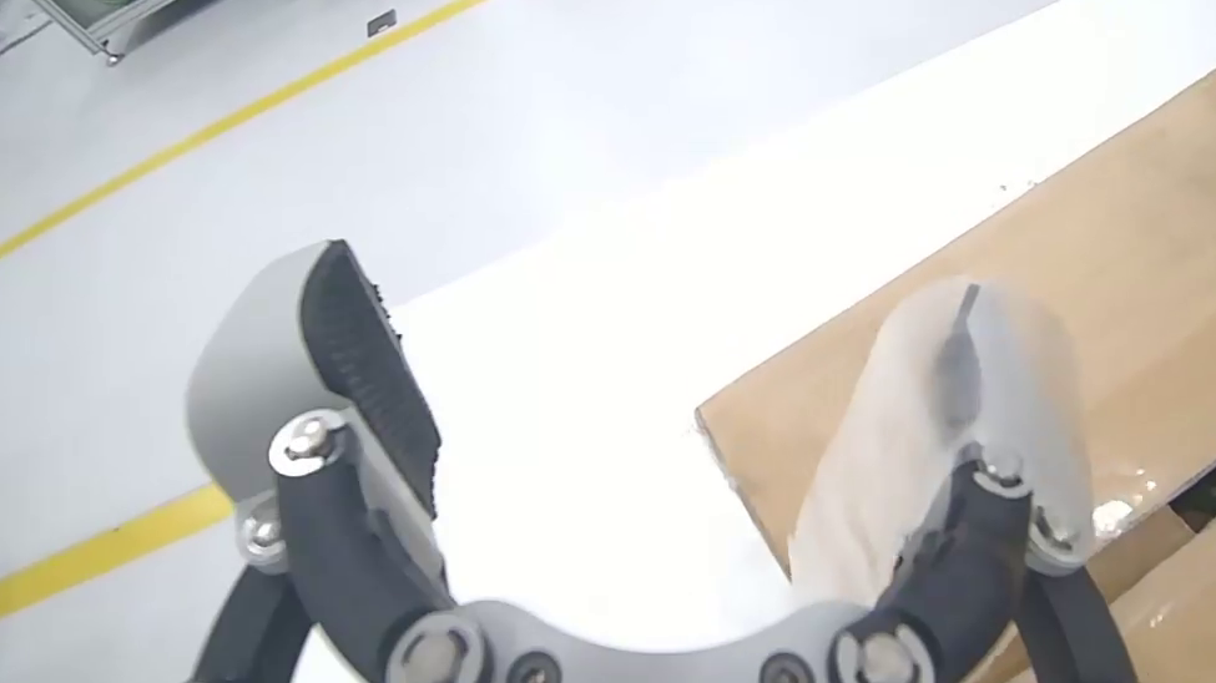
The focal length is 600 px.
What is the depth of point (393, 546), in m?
0.07
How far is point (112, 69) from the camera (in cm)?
271.1
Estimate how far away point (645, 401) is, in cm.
43.2
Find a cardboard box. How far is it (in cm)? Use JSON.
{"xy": [1200, 299], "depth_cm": 20.5}
